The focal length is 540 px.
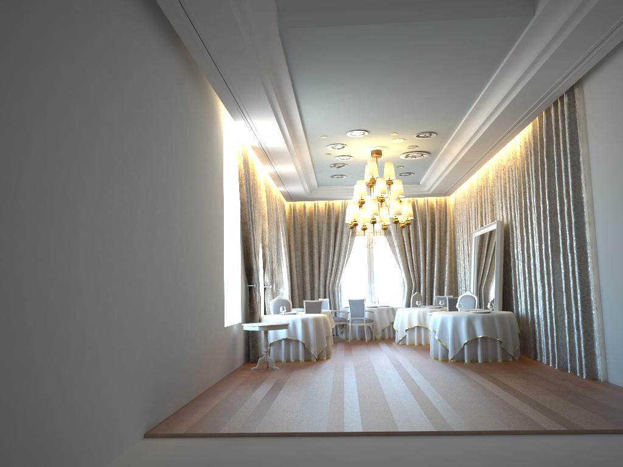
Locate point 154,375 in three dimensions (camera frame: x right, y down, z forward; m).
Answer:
(-1.56, 1.41, 5.36)

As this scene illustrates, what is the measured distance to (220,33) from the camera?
18.9 feet

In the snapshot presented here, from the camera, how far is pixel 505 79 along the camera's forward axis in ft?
25.4

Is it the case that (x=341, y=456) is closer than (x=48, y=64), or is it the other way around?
(x=48, y=64)

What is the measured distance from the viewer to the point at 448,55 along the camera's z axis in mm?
7040

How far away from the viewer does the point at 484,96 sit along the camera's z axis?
8.44 m

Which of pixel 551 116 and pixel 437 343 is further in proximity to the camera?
pixel 437 343

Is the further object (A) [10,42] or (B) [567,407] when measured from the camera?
(B) [567,407]

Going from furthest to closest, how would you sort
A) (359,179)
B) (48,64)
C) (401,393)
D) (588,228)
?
(359,179) > (588,228) > (401,393) > (48,64)

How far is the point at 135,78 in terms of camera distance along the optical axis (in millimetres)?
5097

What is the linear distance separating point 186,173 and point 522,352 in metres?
7.30

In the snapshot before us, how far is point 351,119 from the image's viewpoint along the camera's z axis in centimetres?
958

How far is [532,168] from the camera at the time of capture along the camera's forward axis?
937 centimetres

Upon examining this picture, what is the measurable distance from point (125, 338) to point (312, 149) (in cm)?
757

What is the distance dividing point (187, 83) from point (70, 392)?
171 inches

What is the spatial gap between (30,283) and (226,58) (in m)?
3.97

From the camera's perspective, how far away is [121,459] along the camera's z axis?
173 inches

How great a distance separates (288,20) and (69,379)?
14.8 ft

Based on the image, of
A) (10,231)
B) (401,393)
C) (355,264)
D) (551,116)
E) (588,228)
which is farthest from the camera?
(355,264)

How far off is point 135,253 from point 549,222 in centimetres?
655

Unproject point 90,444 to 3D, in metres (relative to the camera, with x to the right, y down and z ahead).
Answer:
(-1.64, 1.56, 4.00)

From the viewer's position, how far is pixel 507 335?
31.3 feet

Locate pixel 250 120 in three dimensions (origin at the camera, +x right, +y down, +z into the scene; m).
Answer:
(-0.98, -1.82, 8.65)
